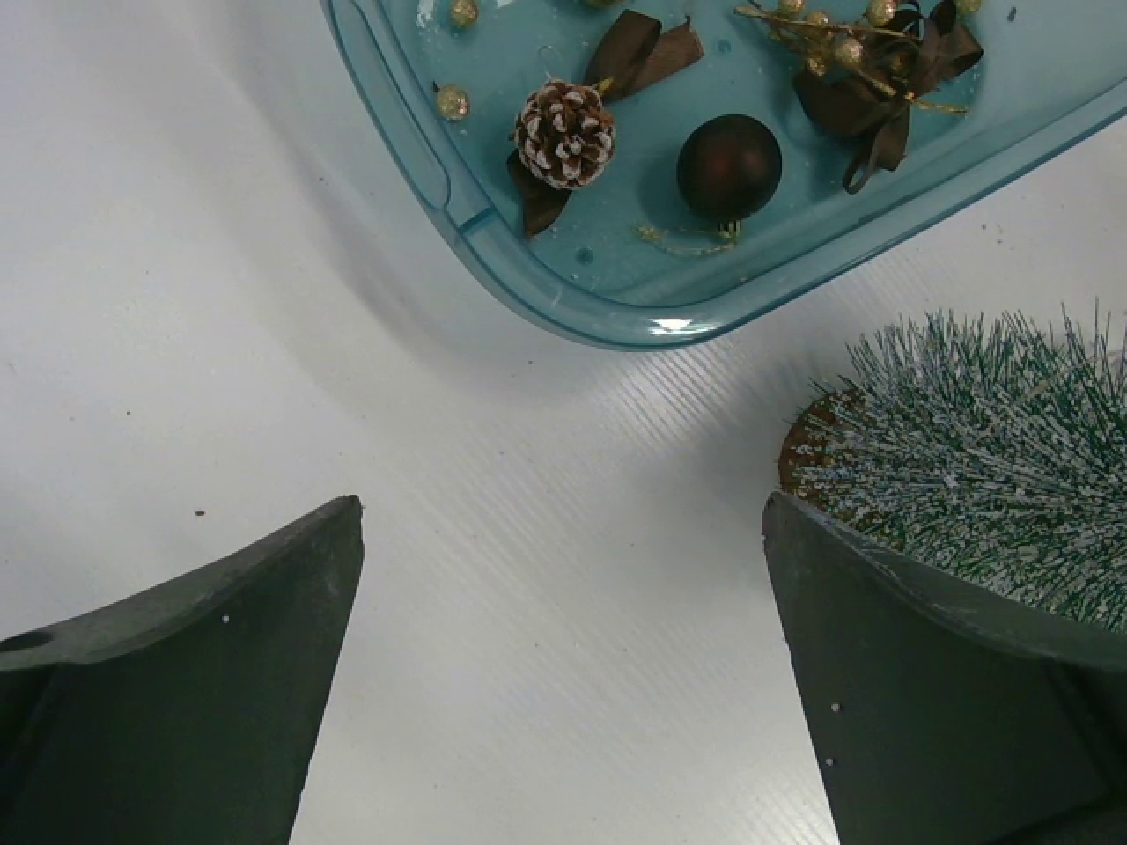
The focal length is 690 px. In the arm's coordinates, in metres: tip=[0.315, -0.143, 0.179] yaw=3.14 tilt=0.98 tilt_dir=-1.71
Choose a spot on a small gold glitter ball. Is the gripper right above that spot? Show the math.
Small gold glitter ball: at (451, 101)
Going straight down, the gripper lands at: (494, 497)
Gap right in the picture ≈ -0.021 m
Gap up in the picture ≈ 0.180 m
Picture right, in the arm's axes = (cos(yaw), sin(yaw)) = (cos(3.14), sin(3.14)) = (-1.000, 0.002)
Picture up, in the arm's axes = (-sin(yaw), cos(yaw)) = (-0.002, -1.000)
Move = gap right × picture right + gap up × picture up = -0.021 × (-1.000, 0.002) + 0.180 × (-0.002, -1.000) = (0.021, -0.180) m
Goal = tip + move = (0.315, -0.143) + (0.021, -0.180) = (0.336, -0.323) m
Length of the move = √(0.021² + (-0.180)²) = 0.181 m
Lined up (within 0.02 m)? 0.181 ≥ 0.02, so no
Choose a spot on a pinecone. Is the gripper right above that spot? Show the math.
Pinecone: at (566, 127)
Going straight down, the gripper lands at: (494, 497)
Gap right in the picture ≈ 0.027 m
Gap up in the picture ≈ 0.157 m
Picture right, in the arm's axes = (cos(yaw), sin(yaw)) = (cos(3.14), sin(3.14)) = (-1.000, 0.002)
Picture up, in the arm's axes = (-sin(yaw), cos(yaw)) = (-0.002, -1.000)
Move = gap right × picture right + gap up × picture up = 0.027 × (-1.000, 0.002) + 0.157 × (-0.002, -1.000) = (-0.027, -0.157) m
Goal = tip + move = (0.315, -0.143) + (-0.027, -0.157) = (0.288, -0.300) m
Length of the move = √((-0.027)² + (-0.157)²) = 0.159 m
Lined up (within 0.02 m)? 0.159 ≥ 0.02, so no
